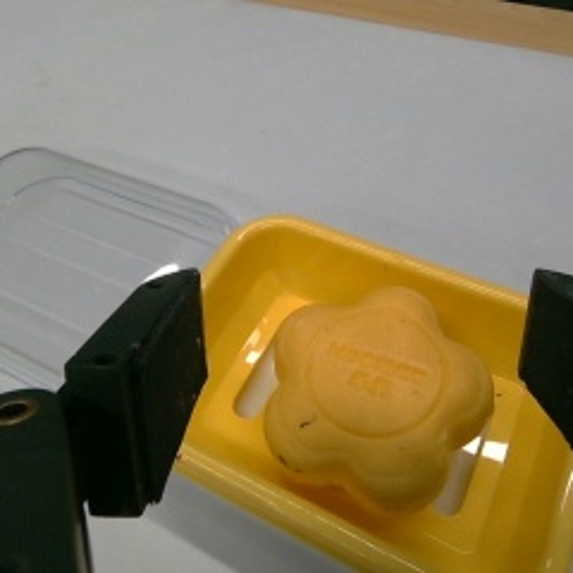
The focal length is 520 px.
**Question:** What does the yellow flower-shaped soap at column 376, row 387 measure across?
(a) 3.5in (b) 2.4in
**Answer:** (b)

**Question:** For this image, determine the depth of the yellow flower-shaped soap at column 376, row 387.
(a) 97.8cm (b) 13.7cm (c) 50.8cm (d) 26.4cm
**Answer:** (b)

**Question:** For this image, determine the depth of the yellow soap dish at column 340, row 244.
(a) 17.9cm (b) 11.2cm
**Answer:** (a)

